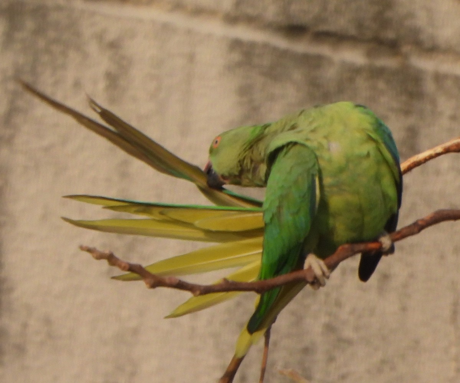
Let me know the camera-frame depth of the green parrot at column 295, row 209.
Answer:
70.6 cm
